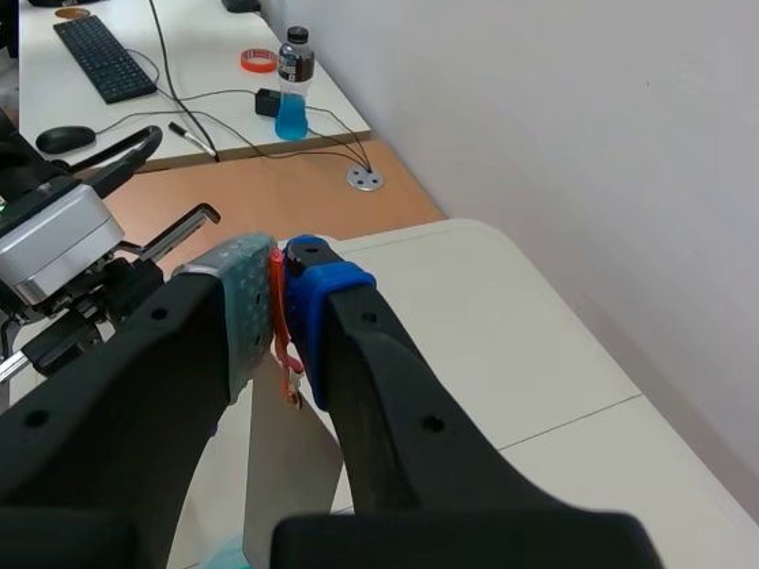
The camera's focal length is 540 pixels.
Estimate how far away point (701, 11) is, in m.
0.52
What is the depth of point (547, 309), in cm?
56.8
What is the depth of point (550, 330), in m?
0.55
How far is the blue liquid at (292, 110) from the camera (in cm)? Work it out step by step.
True span: about 9.2 cm
Edges: (292, 94), (292, 139)
Span in the image = 139 - 94 = 45 px
Depth = focal length * true span / span in the image = 540 * 9.2 / 45 = 110.4 cm
